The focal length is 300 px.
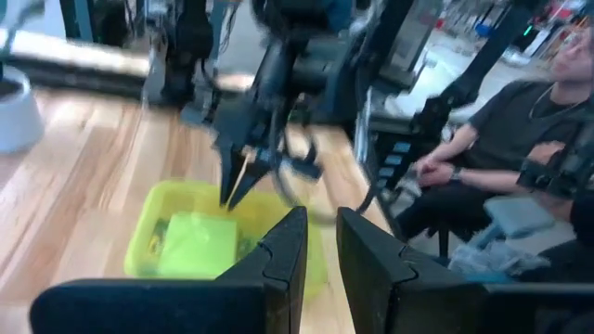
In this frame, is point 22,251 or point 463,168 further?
point 463,168

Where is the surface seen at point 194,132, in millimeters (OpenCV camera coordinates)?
(-188, -68, 540)

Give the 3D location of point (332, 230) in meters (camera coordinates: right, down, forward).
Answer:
(0.052, 0.093, 0.462)

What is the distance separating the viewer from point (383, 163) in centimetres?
77.8

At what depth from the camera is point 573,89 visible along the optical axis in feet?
3.217

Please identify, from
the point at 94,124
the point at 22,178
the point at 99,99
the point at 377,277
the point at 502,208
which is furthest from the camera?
the point at 502,208

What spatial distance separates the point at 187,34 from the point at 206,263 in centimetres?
39.0

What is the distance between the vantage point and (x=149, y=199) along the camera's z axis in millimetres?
397

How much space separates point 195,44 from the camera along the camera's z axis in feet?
1.721

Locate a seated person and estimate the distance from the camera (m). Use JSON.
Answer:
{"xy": [501, 139], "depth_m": 1.199}

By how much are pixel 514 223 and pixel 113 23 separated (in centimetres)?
199.0

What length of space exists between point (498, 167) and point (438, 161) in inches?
9.71

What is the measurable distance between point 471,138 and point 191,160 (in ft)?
4.064

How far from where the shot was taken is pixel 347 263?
3.55 inches

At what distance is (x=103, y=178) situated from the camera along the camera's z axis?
41.4 cm

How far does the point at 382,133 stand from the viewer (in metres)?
0.719

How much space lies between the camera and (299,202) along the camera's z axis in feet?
1.585

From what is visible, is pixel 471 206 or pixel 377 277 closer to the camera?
pixel 377 277
